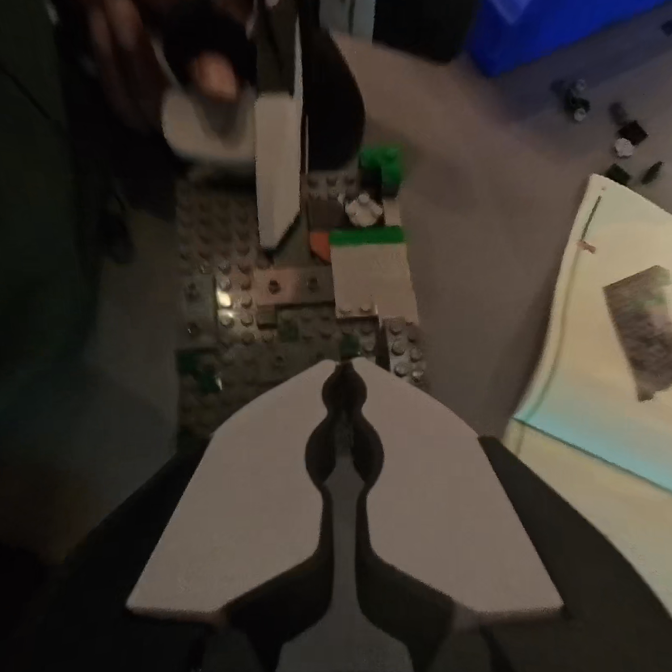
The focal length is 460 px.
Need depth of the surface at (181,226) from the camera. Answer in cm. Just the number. 20.4
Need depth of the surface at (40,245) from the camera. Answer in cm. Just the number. 21.1
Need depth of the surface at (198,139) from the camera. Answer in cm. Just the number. 20.1
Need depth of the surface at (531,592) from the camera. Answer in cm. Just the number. 6.1
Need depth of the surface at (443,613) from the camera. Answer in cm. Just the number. 6.0
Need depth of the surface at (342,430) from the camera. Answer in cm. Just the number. 15.7
